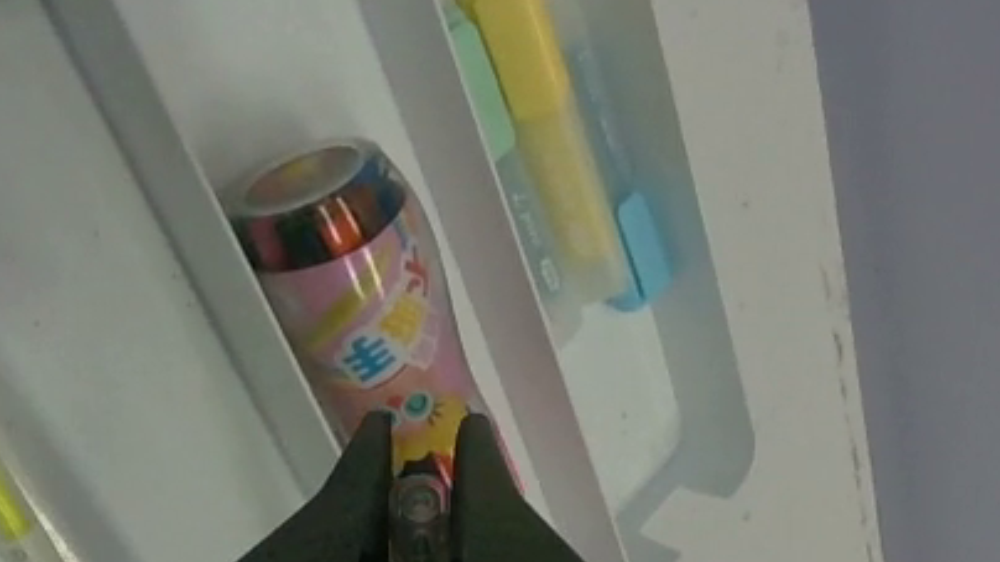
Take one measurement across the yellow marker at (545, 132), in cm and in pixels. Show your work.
True size ~ 2.2 cm
Edges: (518, 144), (580, 119)
Size in pixels = sqrt((580 - 518)**2 + (144 - 119)**2) = 67 px
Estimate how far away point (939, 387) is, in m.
0.53
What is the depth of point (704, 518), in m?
0.44
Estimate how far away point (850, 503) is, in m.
0.54
